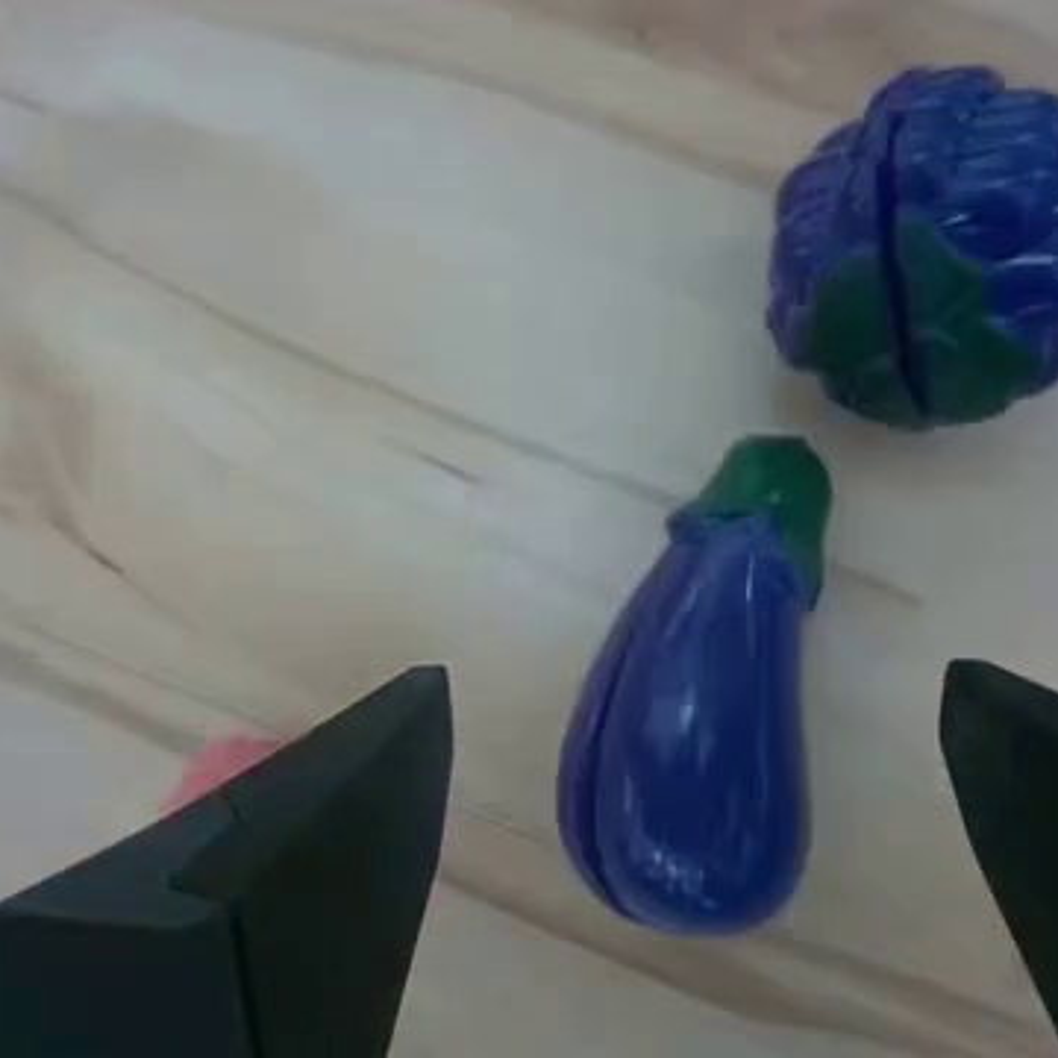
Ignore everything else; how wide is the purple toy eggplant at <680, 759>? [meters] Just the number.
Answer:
0.029
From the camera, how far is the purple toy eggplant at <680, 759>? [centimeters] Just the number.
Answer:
12.5
